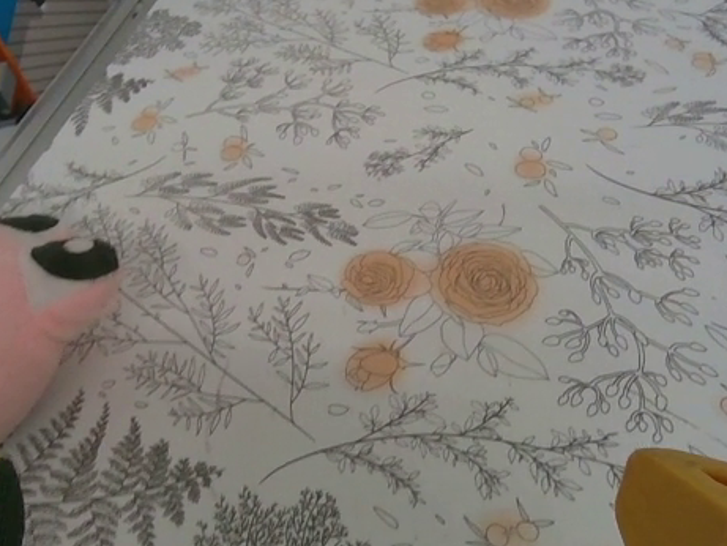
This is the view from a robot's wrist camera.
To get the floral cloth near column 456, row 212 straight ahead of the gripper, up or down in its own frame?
Down
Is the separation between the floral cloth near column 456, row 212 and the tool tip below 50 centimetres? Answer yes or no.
Yes
